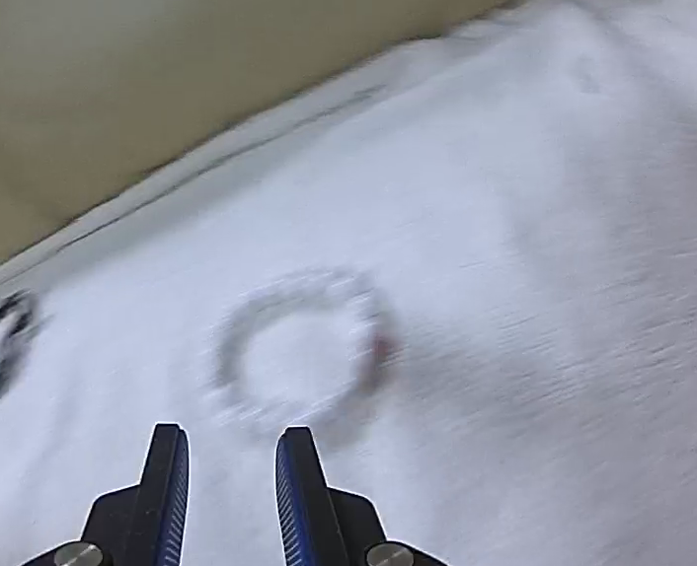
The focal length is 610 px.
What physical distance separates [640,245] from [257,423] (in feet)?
0.442

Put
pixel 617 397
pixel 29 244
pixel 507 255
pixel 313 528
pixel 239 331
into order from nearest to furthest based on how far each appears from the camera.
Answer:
pixel 313 528, pixel 617 397, pixel 507 255, pixel 239 331, pixel 29 244

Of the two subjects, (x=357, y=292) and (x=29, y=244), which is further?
(x=29, y=244)

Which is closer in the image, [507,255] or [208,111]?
[507,255]

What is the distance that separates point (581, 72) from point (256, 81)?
0.140m

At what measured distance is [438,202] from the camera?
0.210 m

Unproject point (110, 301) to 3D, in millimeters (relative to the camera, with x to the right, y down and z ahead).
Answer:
(-107, 8, 260)

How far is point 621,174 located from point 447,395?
0.300ft

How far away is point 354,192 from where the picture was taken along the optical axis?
0.229 m

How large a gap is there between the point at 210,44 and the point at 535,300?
0.568ft

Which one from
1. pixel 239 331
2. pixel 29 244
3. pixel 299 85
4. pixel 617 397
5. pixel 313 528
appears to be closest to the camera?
pixel 313 528

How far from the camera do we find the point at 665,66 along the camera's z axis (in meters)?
0.195

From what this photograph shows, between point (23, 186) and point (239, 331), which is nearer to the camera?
point (239, 331)

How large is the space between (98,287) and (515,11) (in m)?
0.232

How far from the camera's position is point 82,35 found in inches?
9.48

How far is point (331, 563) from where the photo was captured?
0.077 m

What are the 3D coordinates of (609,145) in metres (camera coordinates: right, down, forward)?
(0.091, -0.046, 0.190)

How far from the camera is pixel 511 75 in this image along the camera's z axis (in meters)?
0.224

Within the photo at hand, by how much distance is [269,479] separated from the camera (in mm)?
184

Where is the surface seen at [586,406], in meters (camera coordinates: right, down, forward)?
(0.066, 0.033, 0.155)

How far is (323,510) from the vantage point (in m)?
0.090

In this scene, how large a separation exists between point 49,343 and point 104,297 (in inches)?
1.45

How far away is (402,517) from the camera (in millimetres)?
162
